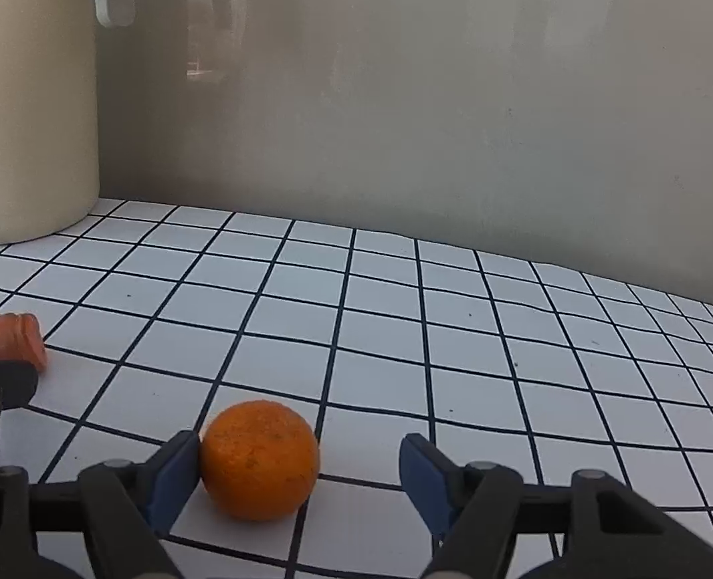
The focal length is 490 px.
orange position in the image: (259, 460)
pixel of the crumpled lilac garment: Not in frame.
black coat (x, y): Not in this picture.
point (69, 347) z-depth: 21.1 centimeters.
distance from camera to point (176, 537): 14.0 centimeters.
